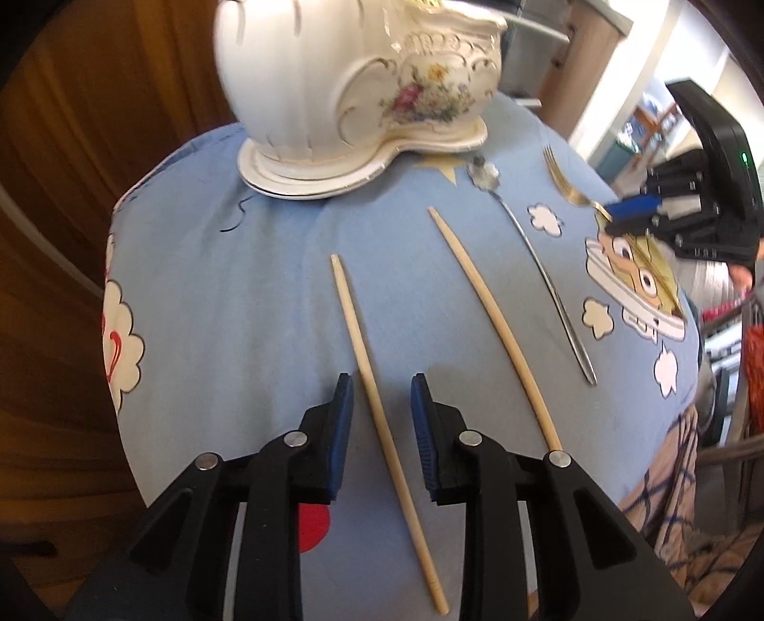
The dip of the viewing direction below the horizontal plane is 66 deg.
